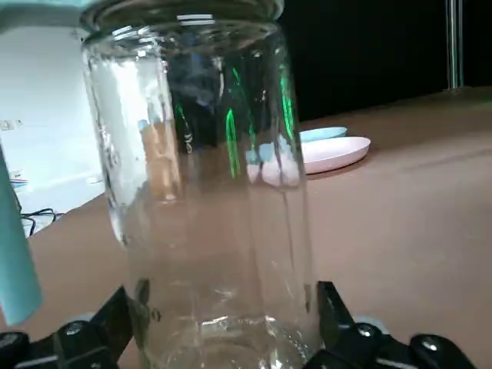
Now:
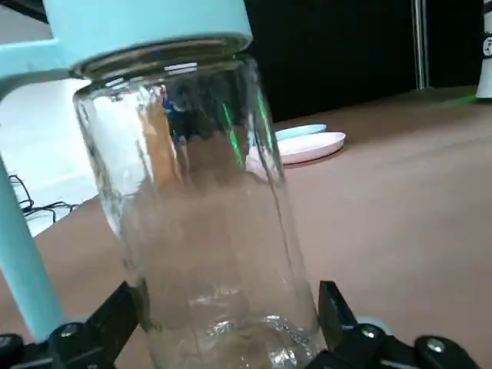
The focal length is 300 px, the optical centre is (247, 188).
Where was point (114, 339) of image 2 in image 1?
on the gripper
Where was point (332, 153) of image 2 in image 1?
[354, 162]
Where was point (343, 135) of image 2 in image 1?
[367, 141]
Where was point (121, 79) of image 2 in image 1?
moved
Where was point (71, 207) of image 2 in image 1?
[54, 215]
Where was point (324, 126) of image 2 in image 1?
[345, 129]
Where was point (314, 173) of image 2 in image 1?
[334, 188]
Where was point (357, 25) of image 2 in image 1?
[382, 18]
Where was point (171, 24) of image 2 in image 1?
out of view
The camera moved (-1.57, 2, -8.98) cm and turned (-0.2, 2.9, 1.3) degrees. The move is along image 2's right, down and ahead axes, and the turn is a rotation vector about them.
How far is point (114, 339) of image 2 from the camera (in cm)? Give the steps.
In image 1: it moves with the camera, so can't triangulate
Depth ≈ 11.5 cm
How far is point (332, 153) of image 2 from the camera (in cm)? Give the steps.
In image 1: (354, 162)
Lens distortion: small
Corrected for the turn = (354, 162) rotated by (0.2, -2.9, -1.3) degrees = (337, 159)
Disparity in y = 159 - 153 = 6 px, too small to triangulate
Depth ≈ 56.4 cm
